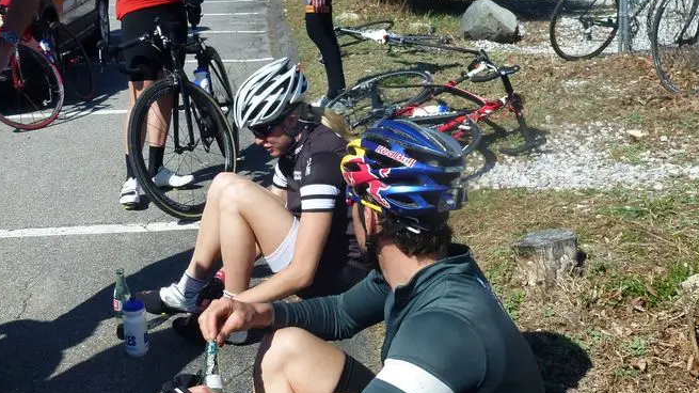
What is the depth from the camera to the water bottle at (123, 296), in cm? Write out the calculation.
Opposite edges: (123, 270), (117, 317)
Physical size across the line of sight: about 21.3 cm
Apparent size = sqrt((123 - 117)^2 + (317 - 270)^2) = 47 px
Focal length: about 880 px
Distance = focal length * physical size / apparent size = 880 * 21.3 / 47 = 398.8 cm
